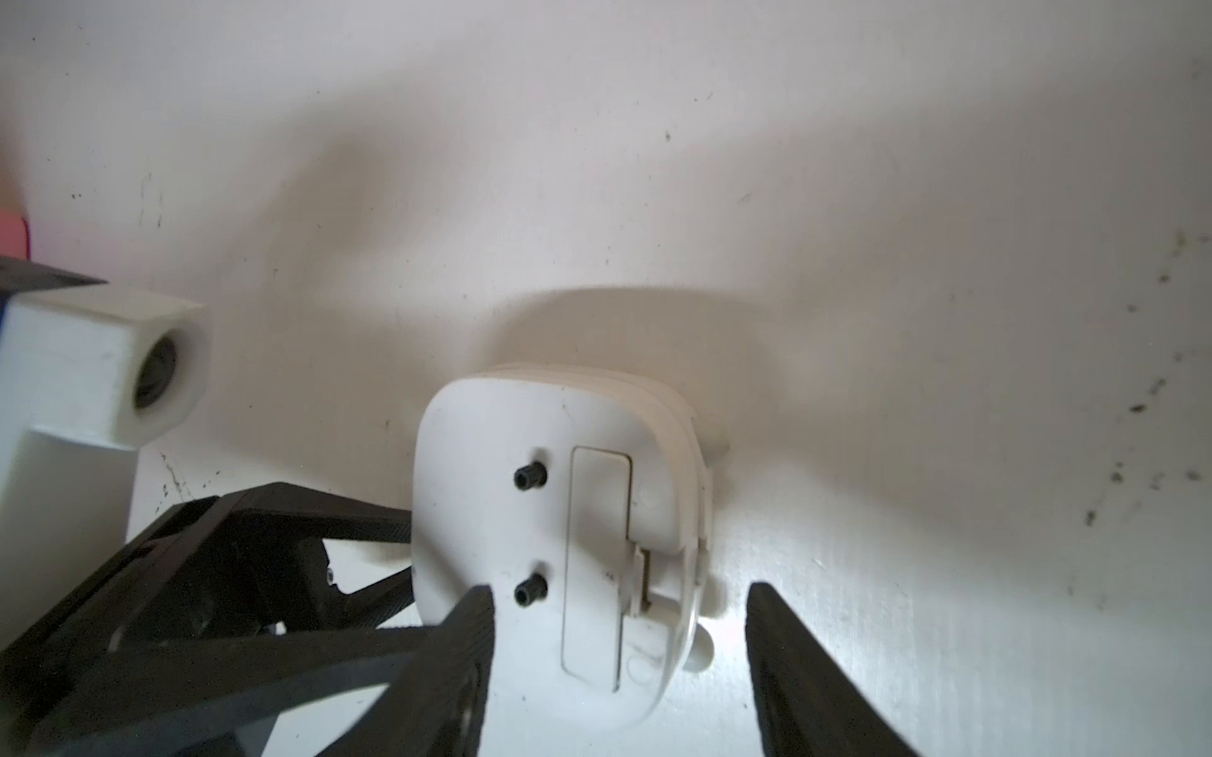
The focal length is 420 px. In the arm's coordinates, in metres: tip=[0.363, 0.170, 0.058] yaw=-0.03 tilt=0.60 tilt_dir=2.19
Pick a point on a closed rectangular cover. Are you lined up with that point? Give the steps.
Closed rectangular cover: pixel (594, 557)
Going straight down, the gripper lands at: (625, 600)
Gap right in the image ≈ -0.008 m
Gap up in the image ≈ 0.009 m
Image right, in the arm's axes = (cos(yaw), sin(yaw)) = (cos(-0.03), sin(-0.03)) = (1.000, -0.030)
Image up, in the arm's axes = (-sin(yaw), cos(yaw)) = (0.030, 1.000)
Move = gap right * image right + gap up * image up = -0.008 * (1.000, -0.030) + 0.009 * (0.030, 1.000) = (-0.008, 0.009) m
New position = tip + move = (0.363, 0.170) + (-0.008, 0.009) = (0.355, 0.179) m
Length of the move = sqrt((-0.008)^2 + 0.009^2) = 0.012 m
Lined up (within 0.02 m)? 0.012 < 0.02, so yes
